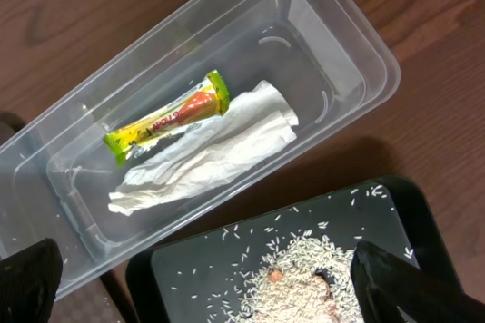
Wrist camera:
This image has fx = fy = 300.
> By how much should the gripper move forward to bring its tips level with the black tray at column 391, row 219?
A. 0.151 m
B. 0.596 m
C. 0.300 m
A
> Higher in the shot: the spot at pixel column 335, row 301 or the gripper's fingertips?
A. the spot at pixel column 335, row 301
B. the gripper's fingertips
B
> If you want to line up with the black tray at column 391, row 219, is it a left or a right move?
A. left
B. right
B
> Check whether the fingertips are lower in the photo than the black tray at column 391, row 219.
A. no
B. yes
B
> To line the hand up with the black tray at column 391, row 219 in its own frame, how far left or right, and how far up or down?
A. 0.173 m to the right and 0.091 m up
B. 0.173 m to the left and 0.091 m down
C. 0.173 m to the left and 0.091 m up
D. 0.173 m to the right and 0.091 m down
D
